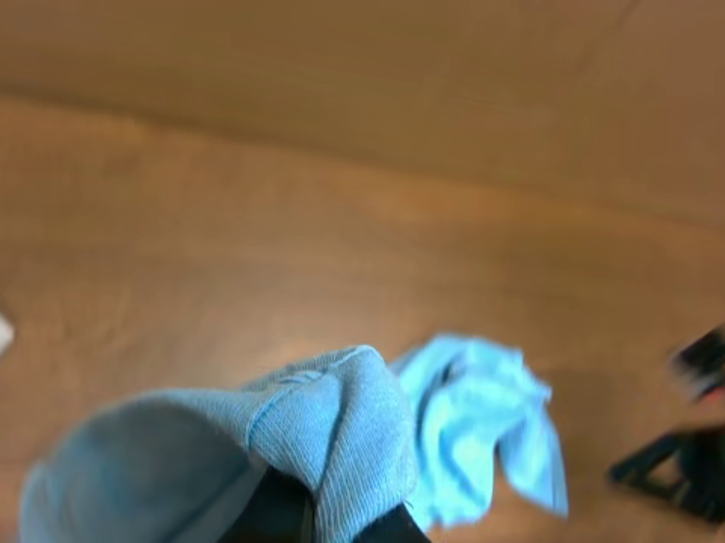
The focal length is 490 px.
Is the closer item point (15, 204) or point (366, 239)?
point (15, 204)

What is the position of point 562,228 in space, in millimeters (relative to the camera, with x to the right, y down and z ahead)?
(273, -59, 691)

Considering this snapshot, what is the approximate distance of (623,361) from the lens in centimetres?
62.1

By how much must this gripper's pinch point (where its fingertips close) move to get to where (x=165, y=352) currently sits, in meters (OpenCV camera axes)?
(-0.176, 0.041, 0.349)

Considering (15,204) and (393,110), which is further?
(393,110)

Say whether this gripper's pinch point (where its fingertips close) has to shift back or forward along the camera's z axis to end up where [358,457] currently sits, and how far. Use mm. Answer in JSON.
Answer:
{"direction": "back", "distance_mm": 19}

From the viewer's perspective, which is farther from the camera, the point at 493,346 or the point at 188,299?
the point at 493,346

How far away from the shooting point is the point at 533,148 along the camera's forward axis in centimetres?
62.2

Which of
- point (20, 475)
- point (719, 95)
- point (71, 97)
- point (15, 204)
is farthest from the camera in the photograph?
point (719, 95)

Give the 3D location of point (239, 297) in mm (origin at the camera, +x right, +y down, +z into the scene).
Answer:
(-126, 27, 491)

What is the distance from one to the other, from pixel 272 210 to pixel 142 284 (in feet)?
0.535

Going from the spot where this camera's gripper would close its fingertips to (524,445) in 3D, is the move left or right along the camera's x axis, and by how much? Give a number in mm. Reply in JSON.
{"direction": "right", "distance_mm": 172}

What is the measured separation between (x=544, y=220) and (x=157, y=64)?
1.697 ft

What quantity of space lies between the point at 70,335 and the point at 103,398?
66 millimetres

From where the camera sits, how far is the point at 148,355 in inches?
17.23

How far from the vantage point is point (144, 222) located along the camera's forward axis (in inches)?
19.39

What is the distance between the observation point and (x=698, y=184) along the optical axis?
704 mm

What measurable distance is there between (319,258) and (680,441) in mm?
356

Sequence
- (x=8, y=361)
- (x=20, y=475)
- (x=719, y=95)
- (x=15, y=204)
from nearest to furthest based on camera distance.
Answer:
(x=20, y=475), (x=8, y=361), (x=15, y=204), (x=719, y=95)

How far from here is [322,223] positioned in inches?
22.22

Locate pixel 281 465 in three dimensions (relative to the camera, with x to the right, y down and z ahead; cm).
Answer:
(-1.2, 2.9, 7.3)

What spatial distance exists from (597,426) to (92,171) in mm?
620

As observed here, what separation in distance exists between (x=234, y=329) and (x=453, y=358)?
0.228 m

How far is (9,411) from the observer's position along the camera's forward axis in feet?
1.250

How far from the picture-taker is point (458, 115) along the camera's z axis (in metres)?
0.566

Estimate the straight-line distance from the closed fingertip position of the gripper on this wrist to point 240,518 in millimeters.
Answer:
38

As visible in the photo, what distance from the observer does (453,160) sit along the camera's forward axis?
64.0 centimetres
